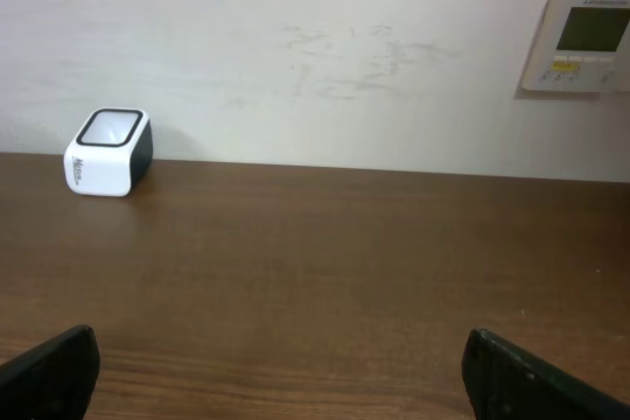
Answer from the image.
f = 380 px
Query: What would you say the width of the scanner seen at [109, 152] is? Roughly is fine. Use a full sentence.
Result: The breadth of the scanner seen at [109, 152] is about 12 cm.
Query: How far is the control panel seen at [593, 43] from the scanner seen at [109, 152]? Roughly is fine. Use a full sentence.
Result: The distance from the control panel seen at [593, 43] to the scanner seen at [109, 152] is 68 cm.
